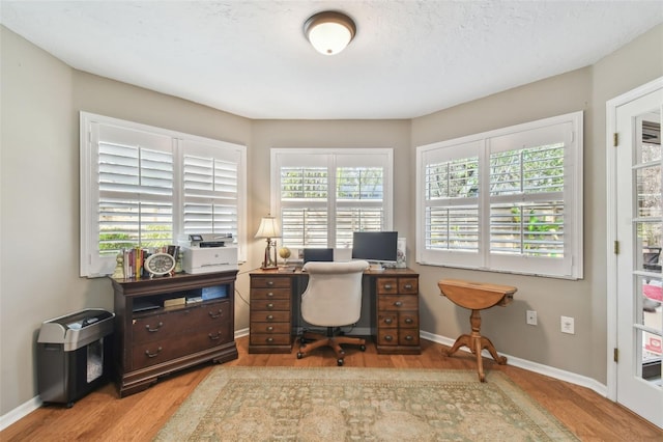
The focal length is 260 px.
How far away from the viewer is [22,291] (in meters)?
1.78

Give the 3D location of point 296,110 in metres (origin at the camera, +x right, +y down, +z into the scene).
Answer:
(-0.38, -1.20, 2.88)

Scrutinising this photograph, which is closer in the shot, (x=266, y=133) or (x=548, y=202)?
(x=548, y=202)

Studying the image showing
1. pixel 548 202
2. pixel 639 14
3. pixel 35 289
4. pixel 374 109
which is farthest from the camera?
pixel 374 109

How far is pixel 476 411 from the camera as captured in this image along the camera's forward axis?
1759mm

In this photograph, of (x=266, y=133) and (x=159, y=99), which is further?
(x=266, y=133)

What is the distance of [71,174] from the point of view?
211 cm

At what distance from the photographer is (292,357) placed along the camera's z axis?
98.0 inches

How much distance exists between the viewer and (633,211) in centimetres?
179

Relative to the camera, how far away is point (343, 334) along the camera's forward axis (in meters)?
2.96

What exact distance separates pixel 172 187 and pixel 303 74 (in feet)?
5.36

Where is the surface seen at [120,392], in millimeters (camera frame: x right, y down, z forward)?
(-1514, 1231, 1898)

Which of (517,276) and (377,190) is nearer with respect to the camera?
(517,276)

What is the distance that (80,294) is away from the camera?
212 cm

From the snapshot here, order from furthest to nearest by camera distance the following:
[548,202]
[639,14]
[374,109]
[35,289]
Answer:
[374,109] → [548,202] → [35,289] → [639,14]

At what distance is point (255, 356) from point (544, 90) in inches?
138

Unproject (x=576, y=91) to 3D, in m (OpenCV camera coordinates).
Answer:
(1.97, -1.04, 2.13)

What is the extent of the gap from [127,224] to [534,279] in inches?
142

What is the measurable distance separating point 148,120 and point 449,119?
2.98 meters

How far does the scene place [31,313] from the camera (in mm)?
1823

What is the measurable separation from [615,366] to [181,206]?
3.79 metres

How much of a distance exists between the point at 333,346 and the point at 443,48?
2588 millimetres

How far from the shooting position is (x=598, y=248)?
6.59 ft
